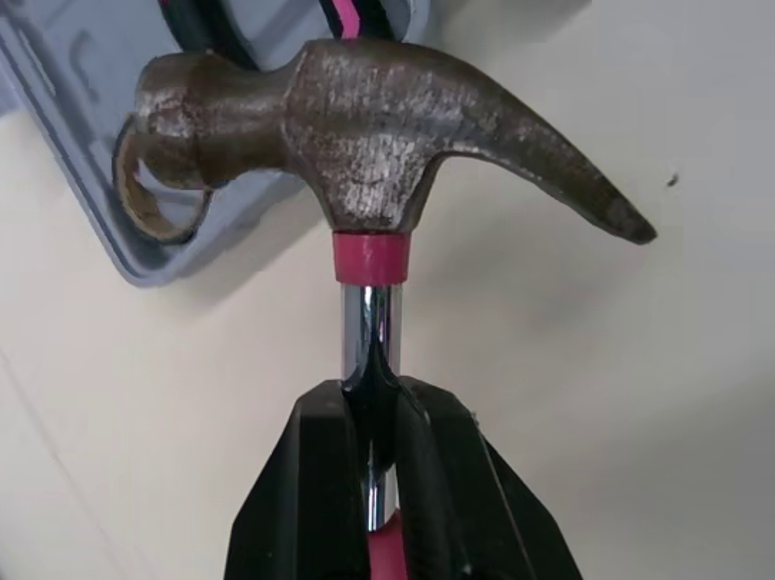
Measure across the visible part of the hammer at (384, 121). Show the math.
Physical size ~ 2.8 cm
Edges: (384, 234), (385, 42)
Apparent size = sqrt((385 - 384)**2 + (234 - 42)**2) = 192 px
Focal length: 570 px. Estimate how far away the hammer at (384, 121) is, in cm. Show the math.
Depth = focal length * physical size / apparent size = 570 * 2.8 / 192 = 8.3 cm
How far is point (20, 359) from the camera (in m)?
0.247
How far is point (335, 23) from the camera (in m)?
0.135
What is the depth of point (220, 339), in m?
0.186
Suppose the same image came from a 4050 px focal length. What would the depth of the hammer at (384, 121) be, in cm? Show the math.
Depth = focal length * physical size / apparent size = 4050 * 2.8 / 192 = 59.1 cm
